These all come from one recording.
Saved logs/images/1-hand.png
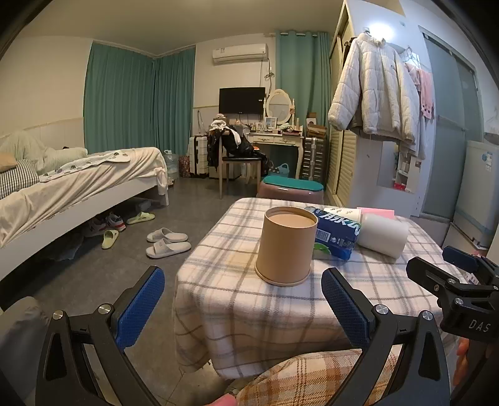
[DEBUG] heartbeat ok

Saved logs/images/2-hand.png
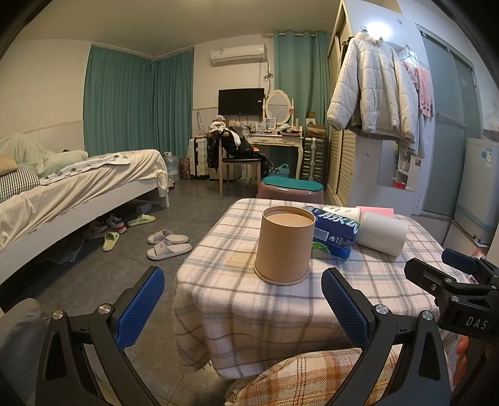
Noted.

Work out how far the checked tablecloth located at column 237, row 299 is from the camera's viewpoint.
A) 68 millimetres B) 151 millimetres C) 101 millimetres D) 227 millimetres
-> D
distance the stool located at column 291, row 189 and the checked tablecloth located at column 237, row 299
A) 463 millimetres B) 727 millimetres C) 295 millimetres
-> B
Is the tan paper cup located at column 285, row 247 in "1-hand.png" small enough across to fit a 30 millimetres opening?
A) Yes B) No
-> B
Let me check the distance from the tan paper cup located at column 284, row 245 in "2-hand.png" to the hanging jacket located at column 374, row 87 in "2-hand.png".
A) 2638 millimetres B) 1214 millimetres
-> B
